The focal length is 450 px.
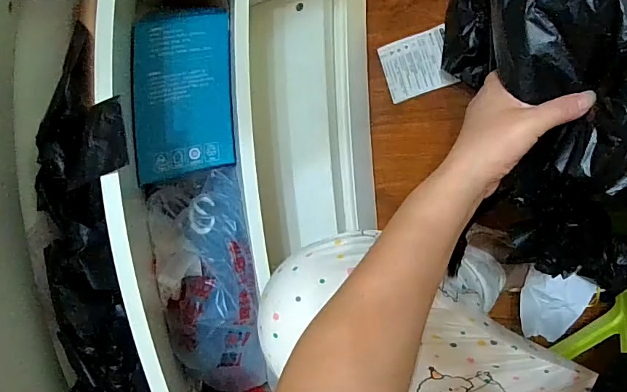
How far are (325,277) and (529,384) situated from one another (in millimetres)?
203

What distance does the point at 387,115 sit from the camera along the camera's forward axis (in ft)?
2.510

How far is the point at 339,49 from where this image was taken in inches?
27.52

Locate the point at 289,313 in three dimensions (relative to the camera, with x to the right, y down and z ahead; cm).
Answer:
(-2.1, 9.2, 35.0)

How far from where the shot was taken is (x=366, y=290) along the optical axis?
0.942ft

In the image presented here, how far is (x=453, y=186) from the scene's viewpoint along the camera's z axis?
11.28 inches

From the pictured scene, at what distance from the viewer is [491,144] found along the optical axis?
282mm

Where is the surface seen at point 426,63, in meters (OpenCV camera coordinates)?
(0.168, -0.221, 0.695)

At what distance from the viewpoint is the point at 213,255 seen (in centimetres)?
55.6

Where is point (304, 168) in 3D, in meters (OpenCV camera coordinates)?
(-0.015, -0.044, 0.724)

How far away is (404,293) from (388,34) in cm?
57.4

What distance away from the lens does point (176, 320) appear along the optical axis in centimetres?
55.1

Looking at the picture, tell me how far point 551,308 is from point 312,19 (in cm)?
60.2

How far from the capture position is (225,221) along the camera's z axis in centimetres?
56.1

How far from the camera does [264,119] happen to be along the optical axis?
77.3 centimetres
